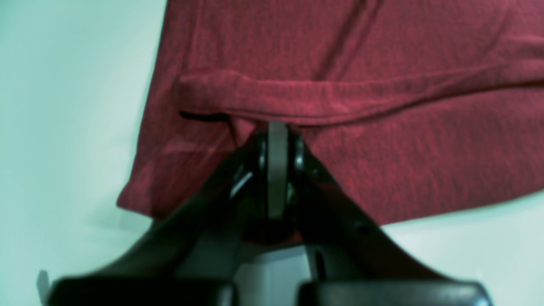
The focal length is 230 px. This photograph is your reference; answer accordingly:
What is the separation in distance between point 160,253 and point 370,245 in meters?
0.051

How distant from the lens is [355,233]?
62mm

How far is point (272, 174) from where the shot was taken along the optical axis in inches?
3.74

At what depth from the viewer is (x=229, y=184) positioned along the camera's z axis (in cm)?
8.0

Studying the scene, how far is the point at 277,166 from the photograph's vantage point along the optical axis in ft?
0.311

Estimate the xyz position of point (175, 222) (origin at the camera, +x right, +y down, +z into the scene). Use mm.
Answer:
(-28, 18, 64)

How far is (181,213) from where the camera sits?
67 mm

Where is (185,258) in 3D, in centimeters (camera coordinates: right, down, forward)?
(-2.1, 2.4, 5.4)

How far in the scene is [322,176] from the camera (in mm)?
85

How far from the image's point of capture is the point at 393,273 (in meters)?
0.051

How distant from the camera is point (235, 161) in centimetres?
9.2

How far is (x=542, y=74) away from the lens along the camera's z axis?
0.146 meters

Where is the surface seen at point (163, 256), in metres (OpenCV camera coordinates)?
(-0.026, 0.023, 0.053)
